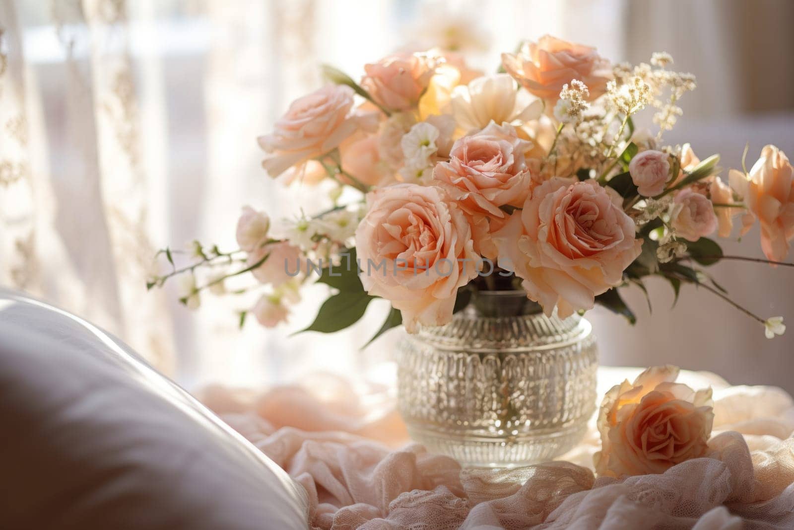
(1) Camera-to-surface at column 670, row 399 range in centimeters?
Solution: roughly 80.0 centimetres
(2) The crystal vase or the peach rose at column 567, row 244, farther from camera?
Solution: the crystal vase
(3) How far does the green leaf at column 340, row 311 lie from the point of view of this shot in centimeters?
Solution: roughly 84.4 centimetres
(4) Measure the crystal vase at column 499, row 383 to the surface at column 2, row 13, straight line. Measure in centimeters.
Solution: roughly 59.2 centimetres
